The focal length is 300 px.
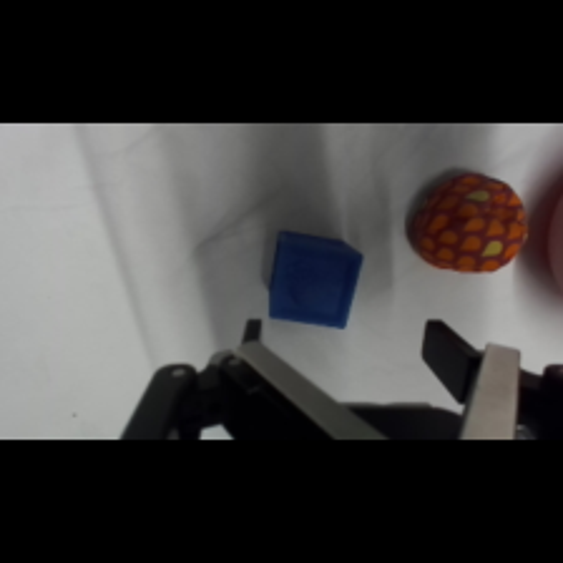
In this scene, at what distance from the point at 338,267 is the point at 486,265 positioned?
0.103 metres

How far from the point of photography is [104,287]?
257 millimetres

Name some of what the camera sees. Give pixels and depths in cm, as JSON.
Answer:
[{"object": "cube", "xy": [315, 280], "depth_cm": 20.7}, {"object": "orange ball", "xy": [468, 222], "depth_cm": 20.0}]

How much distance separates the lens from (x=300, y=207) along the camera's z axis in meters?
0.243

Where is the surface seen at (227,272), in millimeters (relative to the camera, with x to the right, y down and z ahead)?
(-47, -11, 256)

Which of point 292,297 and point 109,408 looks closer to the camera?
point 292,297

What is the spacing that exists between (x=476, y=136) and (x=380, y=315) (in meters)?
0.158

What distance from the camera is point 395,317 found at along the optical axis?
273 mm

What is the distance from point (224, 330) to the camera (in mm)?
272

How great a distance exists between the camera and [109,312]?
26.4 centimetres

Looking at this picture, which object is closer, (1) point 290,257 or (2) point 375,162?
(1) point 290,257

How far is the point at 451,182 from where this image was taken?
22.3 centimetres

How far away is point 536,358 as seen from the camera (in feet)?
0.950

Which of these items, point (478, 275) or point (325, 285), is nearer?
point (325, 285)

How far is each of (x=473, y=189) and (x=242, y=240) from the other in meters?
0.171

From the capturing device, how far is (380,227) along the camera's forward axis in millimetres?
249

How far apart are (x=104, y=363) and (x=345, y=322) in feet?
0.724

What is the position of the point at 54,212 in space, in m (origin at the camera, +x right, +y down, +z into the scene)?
(-0.180, -0.057, 0.239)
